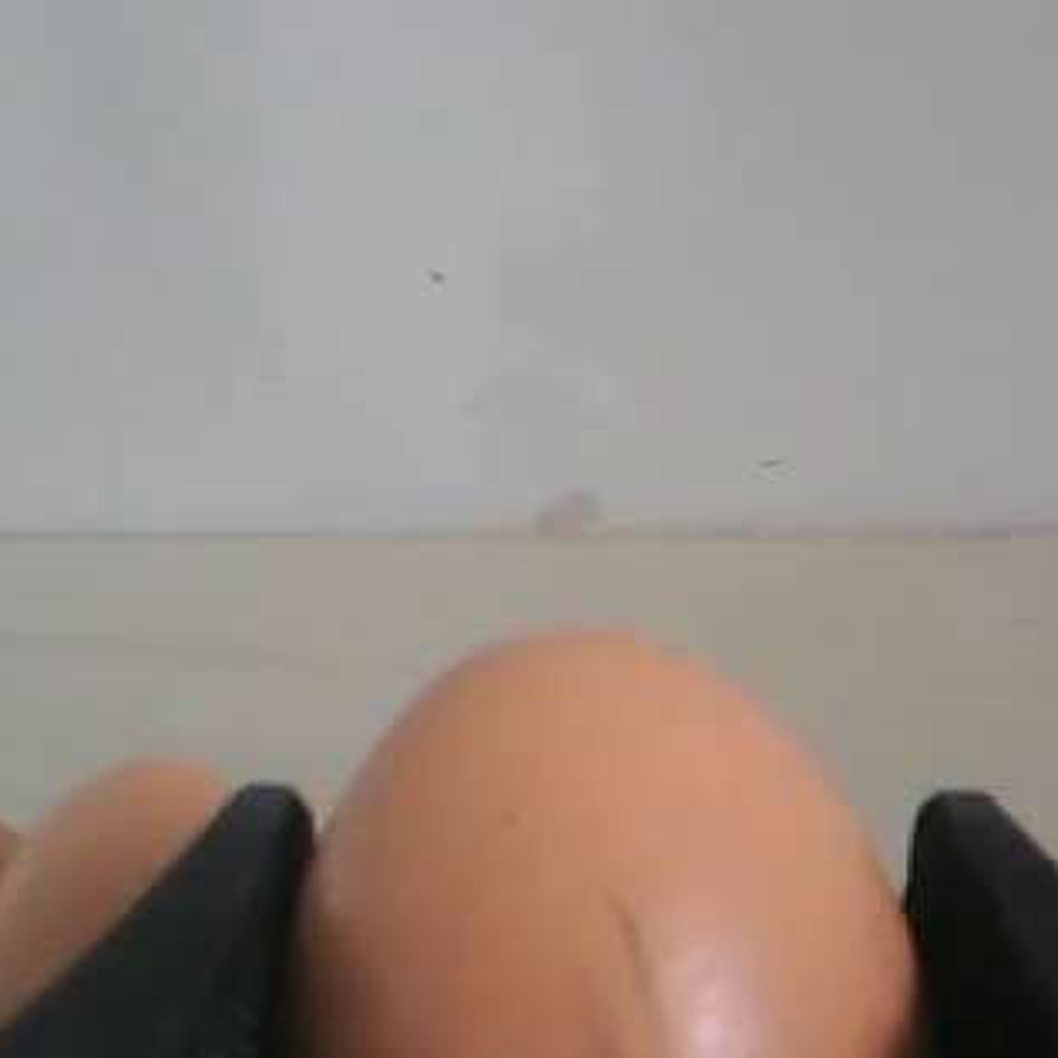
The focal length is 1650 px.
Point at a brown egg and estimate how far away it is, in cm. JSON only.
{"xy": [609, 1049], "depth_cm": 8.3}
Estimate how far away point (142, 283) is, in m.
0.423
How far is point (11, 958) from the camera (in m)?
0.176
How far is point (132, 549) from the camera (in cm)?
47.3
